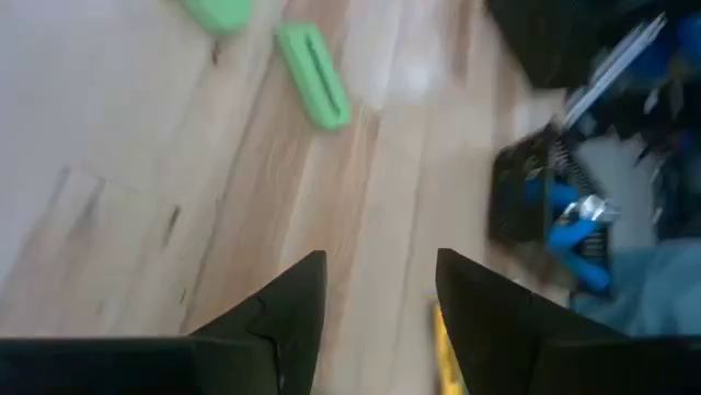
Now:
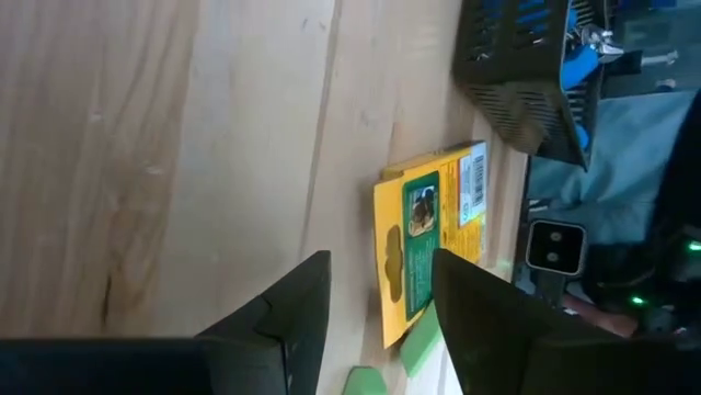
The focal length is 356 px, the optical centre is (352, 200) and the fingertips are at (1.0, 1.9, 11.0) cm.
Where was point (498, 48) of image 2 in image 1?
[514, 222]
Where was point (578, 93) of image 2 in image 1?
[597, 241]
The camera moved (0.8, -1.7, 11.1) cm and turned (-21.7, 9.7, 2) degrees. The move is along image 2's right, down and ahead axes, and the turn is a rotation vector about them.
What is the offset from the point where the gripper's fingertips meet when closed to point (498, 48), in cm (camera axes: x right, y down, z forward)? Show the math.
In image 1: (514, 222)
Lens distortion: small
Without the rotation = (514, 222) rotated by (21.7, -9.7, -2) degrees = (450, 81)
Disparity in x = 450 - 498 = -48 px
Pixels from centre = 450 - 352 = 98 px
Depth = (focal length * move right - pixels from centre * move ahead) / disparity = (356 * 0.8 - 98 * 11.1) / (-48) = (284.8 - 1087.8) / (-48) = -803 / (-48) = 16.7 cm
Right of the camera = (x - centre x) * depth / focal length = (498 - 352) * 16.7 / 356 = 6.8 cm
Down from the camera = (y - centre y) * depth / focal length = (48 - 200) * 16.7 / 356 = -7.1 cm
Offset = (right, down, depth) - fingertips = (6.8, -7.1, 16.7) - (1.0, 1.9, 11.0) = (5.8, -9.0, 5.7) cm
Would the fingertips close on that exact spot? no
